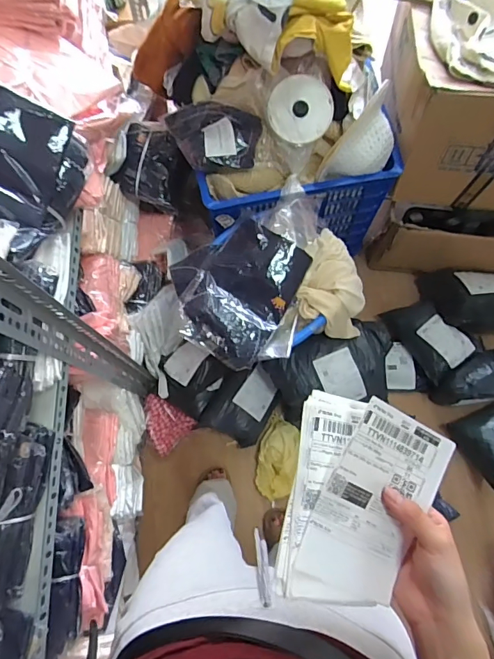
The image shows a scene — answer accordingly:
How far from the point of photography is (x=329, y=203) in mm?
1137

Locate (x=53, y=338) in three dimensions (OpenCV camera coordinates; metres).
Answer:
(-0.279, 0.013, 0.618)

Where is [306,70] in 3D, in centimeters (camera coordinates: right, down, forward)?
(13.9, -60.8, 100.6)

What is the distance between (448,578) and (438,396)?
3.377ft

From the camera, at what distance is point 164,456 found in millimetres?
1241

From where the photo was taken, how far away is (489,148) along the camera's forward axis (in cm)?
96.4

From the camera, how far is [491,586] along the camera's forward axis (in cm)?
113.4

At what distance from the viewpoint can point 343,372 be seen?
1099mm

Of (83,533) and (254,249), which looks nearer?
(83,533)

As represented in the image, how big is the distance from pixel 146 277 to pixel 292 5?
764 millimetres

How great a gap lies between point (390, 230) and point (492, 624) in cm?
108.1

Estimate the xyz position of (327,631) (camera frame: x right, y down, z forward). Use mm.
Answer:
(71, 268, 380)

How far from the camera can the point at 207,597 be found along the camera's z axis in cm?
41.0

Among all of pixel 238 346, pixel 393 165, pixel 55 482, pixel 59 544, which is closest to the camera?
pixel 55 482

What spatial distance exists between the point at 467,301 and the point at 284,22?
834 mm

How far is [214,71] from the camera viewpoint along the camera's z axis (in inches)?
42.66

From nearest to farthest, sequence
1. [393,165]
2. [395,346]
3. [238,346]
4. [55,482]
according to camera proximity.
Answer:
[55,482] < [238,346] < [393,165] < [395,346]

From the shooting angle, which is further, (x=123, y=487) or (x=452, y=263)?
(x=452, y=263)

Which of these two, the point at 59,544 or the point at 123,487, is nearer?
the point at 59,544

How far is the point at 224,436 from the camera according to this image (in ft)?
4.158

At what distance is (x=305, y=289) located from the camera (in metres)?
1.032

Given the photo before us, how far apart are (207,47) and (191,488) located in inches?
45.89

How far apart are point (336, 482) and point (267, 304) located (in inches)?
26.50
